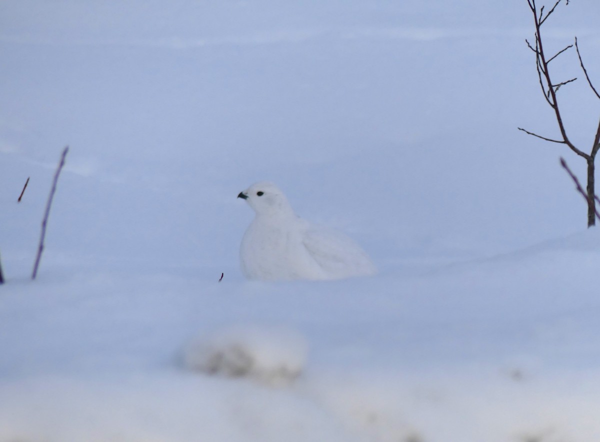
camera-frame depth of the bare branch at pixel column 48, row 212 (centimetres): 230.0
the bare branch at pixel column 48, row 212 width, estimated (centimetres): 0.7
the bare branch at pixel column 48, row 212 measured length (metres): 0.250
